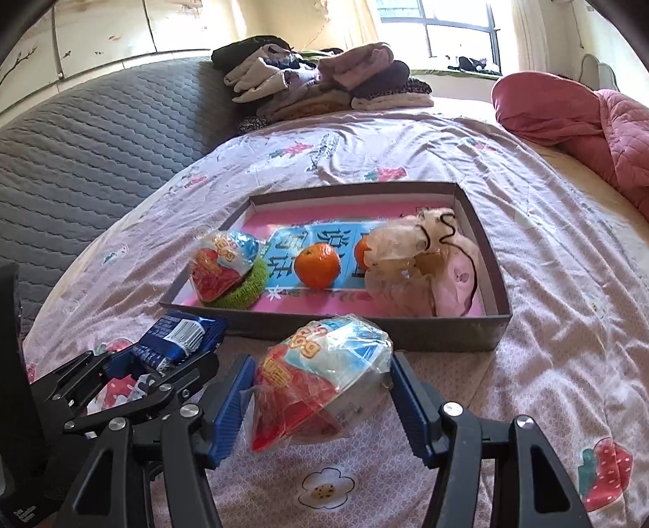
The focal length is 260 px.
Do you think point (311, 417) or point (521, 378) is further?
point (521, 378)

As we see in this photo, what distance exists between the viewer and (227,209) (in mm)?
422

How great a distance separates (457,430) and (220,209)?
0.44m

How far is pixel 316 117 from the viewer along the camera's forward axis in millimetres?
1129

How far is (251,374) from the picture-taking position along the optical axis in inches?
4.26

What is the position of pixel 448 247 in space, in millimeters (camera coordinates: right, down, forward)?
(87, -13, 170)

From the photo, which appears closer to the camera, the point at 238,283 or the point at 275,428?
the point at 275,428

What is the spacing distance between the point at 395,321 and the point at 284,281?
0.428ft

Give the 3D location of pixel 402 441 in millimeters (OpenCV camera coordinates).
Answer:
(47, 104, 125)

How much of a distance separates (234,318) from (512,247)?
0.29 metres

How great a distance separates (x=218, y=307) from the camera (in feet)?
0.72

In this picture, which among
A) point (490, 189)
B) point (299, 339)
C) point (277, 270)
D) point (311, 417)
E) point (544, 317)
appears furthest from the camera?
point (490, 189)

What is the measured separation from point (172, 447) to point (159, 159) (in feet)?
3.47

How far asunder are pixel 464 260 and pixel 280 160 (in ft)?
1.70

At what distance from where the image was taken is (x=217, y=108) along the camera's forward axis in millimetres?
1095

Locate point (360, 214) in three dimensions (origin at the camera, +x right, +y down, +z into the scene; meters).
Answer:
(0.046, -0.064, 0.331)

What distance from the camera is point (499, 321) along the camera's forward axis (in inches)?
5.49

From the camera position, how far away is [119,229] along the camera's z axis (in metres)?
0.54

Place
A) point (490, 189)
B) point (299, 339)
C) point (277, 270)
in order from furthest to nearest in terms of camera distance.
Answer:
point (490, 189)
point (277, 270)
point (299, 339)

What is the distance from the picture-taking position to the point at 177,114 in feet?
2.86

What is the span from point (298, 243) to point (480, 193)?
276mm

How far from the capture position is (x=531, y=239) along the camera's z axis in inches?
9.13

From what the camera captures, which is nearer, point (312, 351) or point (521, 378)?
point (312, 351)
